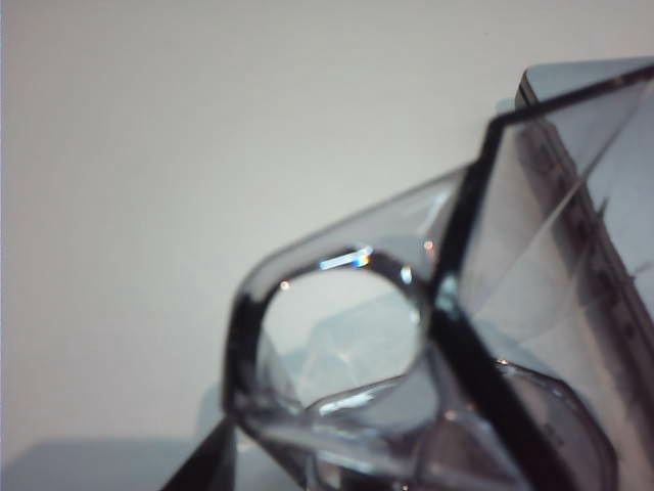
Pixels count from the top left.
What is the distance between pixel (298, 325) and pixel (106, 27), measured point to point in m?
=> Roughly 0.217 m
how much further is pixel (555, 40) than pixel (554, 159) from the cam
Answer in m.
=> Roughly 0.064 m
Quick check: how far is pixel (30, 206) from pixel (555, 40) in m?
=> Roughly 0.271 m
Say which is more distant from the camera: pixel (106, 27) or pixel (30, 206).
=> Pixel (106, 27)
camera to pixel (298, 325) distance pls
Answer in m.
=> Roughly 0.161 m
